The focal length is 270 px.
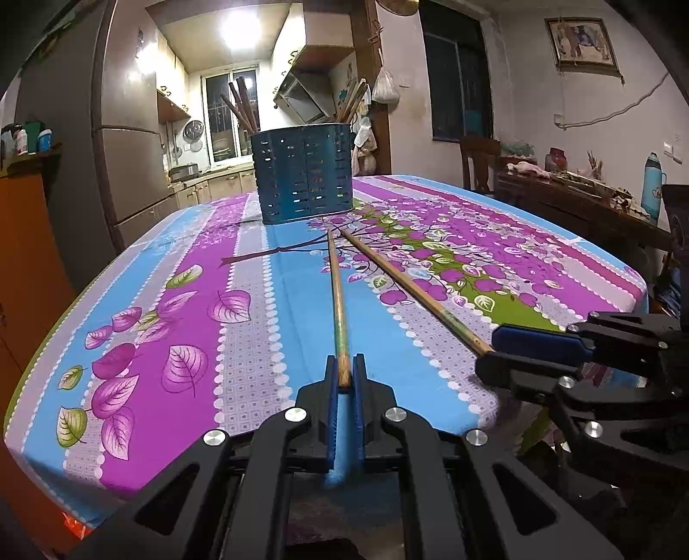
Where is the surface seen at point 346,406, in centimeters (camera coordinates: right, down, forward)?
(0.1, 5.2, 11.5)

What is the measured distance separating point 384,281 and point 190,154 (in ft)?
11.963

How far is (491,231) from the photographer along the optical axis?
0.308 m

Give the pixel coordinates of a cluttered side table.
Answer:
(579, 194)

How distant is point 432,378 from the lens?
12.5 centimetres

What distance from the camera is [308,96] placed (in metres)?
1.956

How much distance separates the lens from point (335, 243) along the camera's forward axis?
28.8 centimetres

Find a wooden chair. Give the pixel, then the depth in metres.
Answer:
(478,159), 1.690 metres

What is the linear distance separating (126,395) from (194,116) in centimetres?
375.8

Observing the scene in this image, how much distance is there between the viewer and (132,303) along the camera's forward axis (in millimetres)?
210

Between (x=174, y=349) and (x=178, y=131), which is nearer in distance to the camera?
(x=174, y=349)

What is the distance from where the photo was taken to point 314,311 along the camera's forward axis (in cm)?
18.2

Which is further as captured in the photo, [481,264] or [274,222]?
[274,222]

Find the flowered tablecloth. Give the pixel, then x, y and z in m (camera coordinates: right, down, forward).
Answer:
(193, 301), at (-0.130, 0.007, 0.205)

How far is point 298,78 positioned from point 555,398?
262.2 cm

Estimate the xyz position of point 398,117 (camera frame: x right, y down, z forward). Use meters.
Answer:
(0.353, -1.118, 1.393)

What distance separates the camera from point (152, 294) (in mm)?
223

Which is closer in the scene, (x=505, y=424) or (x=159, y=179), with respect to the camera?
(x=505, y=424)

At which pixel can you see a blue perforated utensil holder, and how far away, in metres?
(303, 172), 0.352 metres

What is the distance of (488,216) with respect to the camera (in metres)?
0.368

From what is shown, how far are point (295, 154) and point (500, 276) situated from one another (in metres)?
0.304
